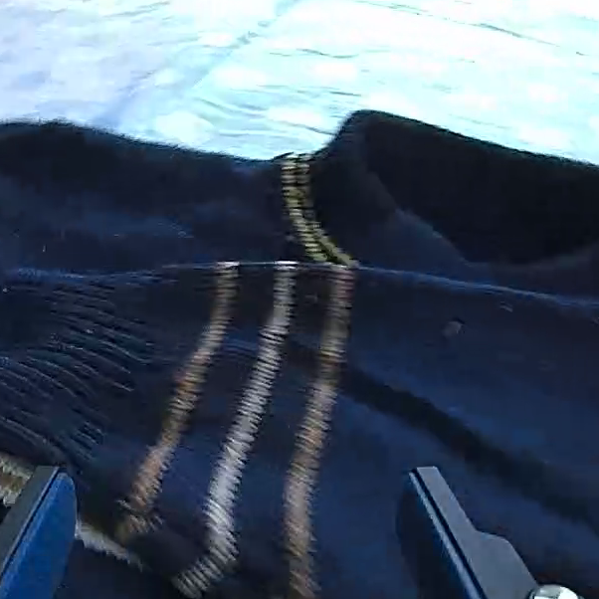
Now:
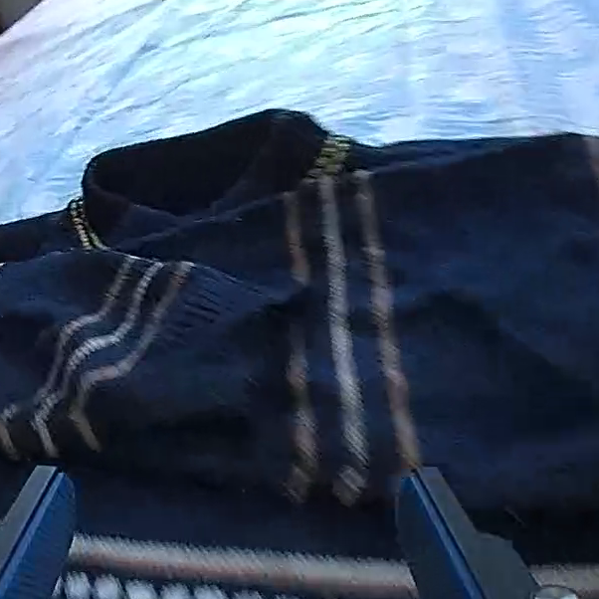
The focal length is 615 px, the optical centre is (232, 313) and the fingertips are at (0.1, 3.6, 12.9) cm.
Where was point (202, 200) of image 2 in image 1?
[504, 253]
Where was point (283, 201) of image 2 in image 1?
out of view
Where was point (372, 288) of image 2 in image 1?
out of view
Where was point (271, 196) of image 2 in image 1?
out of view
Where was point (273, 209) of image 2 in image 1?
out of view
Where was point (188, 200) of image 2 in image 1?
[481, 243]
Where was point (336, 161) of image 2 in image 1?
out of view
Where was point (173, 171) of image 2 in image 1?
[462, 190]
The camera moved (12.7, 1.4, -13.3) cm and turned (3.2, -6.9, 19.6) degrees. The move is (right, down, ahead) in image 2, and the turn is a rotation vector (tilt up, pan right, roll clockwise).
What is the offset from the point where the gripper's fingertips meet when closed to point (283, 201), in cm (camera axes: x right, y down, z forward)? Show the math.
Match in image 1: out of view, so can't triangulate
Depth ≈ 28.5 cm
Right of the camera = (x − centre x) × depth / focal length = (283 − 232) × 28.5 / 615 = 2.4 cm
Down from the camera = (y − centre y) × depth / focal length = (201 − 313) × 28.5 / 615 = -5.2 cm
Offset = (right, down, depth) − fingertips = (2.4, -5.2, 28.5) − (0.1, 3.6, 12.9) = (2.3, -8.8, 15.6) cm
Between the fingers? no
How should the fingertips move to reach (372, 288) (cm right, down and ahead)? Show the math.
Match in image 1: out of view, so can't triangulate
Depth ≈ 23.7 cm
Right of the camera = (x − centre x) × depth / focal length = (372 − 232) × 23.7 / 615 = 5.4 cm
Down from the camera = (y − centre y) × depth / focal length = (288 − 313) × 23.7 / 615 = -1.0 cm
Offset = (right, down, depth) − fingertips = (5.4, -1.0, 23.7) − (0.1, 3.6, 12.9) = (5.3, -4.6, 10.8) cm
Between the fingers? no
